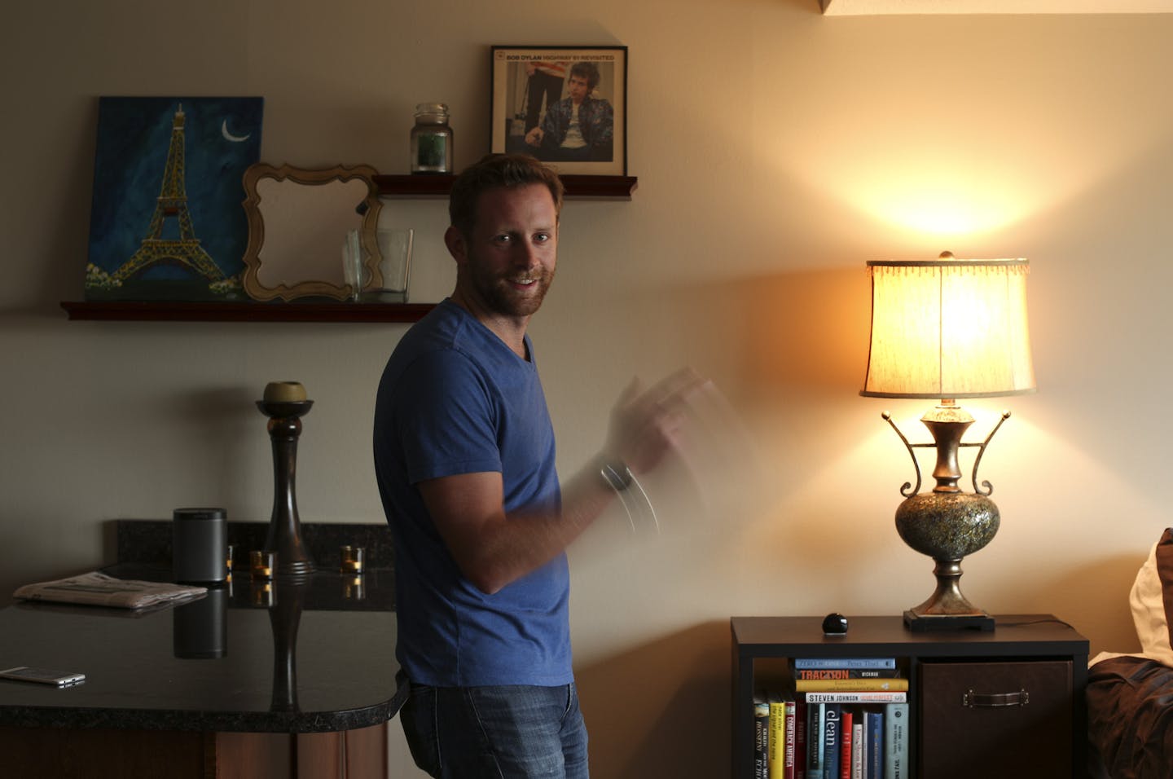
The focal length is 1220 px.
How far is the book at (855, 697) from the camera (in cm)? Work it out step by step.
Endpoints: (804, 697), (906, 697)
Actual size ~ 22.1 cm
Apparent size = 906 - 804 = 102 px
Distance = focal length * actual size / apparent size = 1220 * 22.1 / 102 = 264.3 cm
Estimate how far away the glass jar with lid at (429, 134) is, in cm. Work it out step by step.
Endpoints: (431, 103), (431, 173)
Actual size ~ 16.6 cm
Apparent size = 173 - 103 = 70 px
Distance = focal length * actual size / apparent size = 1220 * 16.6 / 70 = 289.3 cm
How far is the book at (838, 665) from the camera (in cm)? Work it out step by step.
Endpoints: (793, 663), (896, 663)
Actual size ~ 22.4 cm
Apparent size = 896 - 793 = 103 px
Distance = focal length * actual size / apparent size = 1220 * 22.4 / 103 = 265.3 cm
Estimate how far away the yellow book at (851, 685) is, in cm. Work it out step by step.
Endpoints: (795, 686), (908, 684)
Actual size ~ 24.5 cm
Apparent size = sqrt((908 - 795)**2 + (686 - 684)**2) = 113 px
Distance = focal length * actual size / apparent size = 1220 * 24.5 / 113 = 264.5 cm
